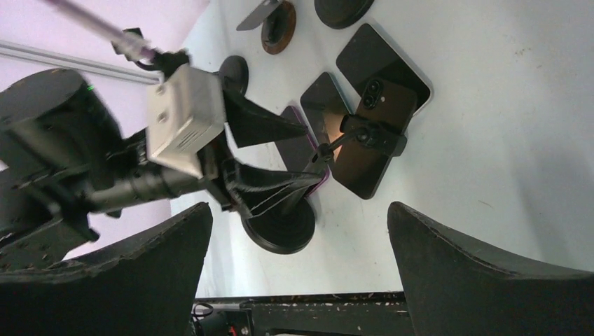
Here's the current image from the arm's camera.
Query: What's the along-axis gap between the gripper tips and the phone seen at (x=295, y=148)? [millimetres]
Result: 257 millimetres
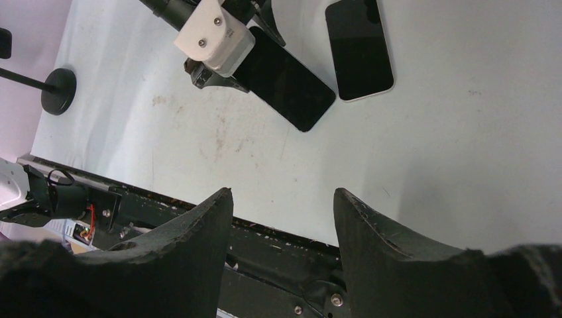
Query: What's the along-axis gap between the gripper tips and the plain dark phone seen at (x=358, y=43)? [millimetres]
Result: 275 millimetres
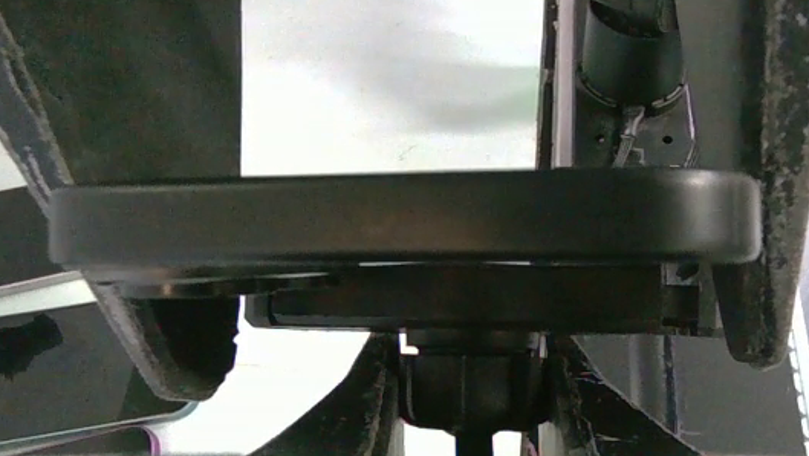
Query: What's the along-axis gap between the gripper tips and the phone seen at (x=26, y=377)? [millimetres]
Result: 81 millimetres
